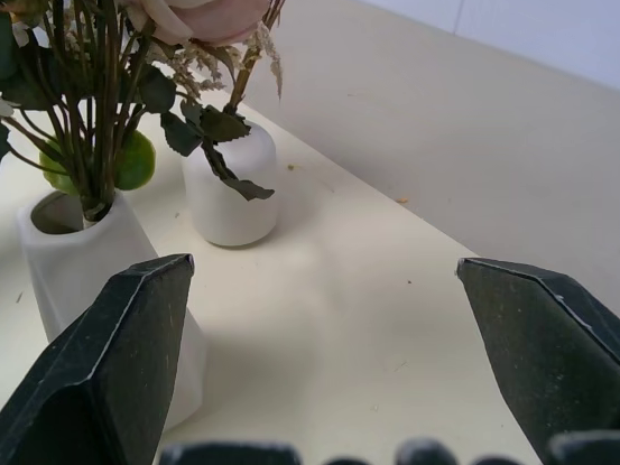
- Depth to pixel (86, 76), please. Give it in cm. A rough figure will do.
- About 14 cm.
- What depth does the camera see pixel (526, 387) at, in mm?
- About 80 mm.
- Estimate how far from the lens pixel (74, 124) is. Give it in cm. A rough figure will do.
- About 15 cm.
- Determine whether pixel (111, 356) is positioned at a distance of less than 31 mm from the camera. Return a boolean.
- False
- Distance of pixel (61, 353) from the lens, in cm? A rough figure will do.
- About 6 cm.
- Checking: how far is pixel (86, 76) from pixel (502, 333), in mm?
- About 140 mm.
